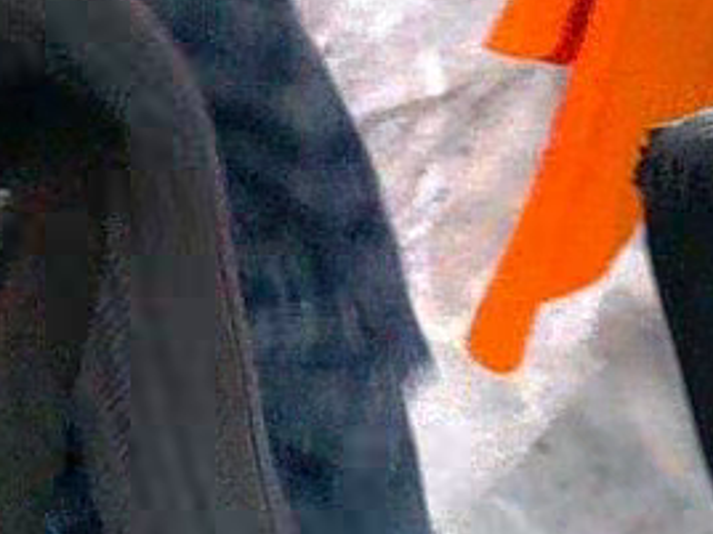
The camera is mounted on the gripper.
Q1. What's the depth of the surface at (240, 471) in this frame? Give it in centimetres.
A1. The depth is 11.9 cm.

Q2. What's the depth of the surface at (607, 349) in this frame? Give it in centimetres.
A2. The depth is 96.3 cm.

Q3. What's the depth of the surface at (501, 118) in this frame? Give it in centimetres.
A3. The depth is 108.3 cm.

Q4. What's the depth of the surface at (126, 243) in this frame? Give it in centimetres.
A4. The depth is 10.1 cm.

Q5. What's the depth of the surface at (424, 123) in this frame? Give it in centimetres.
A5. The depth is 107.6 cm.

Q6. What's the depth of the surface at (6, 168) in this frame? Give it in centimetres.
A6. The depth is 7.7 cm.

